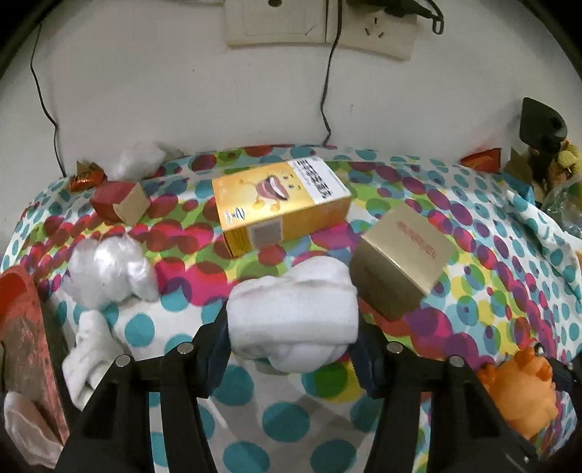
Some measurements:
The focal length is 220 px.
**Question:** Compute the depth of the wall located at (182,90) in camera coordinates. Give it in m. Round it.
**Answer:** 0.16 m

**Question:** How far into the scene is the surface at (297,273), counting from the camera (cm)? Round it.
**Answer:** 9 cm

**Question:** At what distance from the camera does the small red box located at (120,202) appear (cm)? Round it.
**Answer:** 14 cm

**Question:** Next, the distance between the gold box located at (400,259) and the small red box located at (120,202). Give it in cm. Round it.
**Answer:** 20 cm

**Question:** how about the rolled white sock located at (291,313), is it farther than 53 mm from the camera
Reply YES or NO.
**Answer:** YES

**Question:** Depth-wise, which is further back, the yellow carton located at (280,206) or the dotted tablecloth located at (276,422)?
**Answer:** the yellow carton

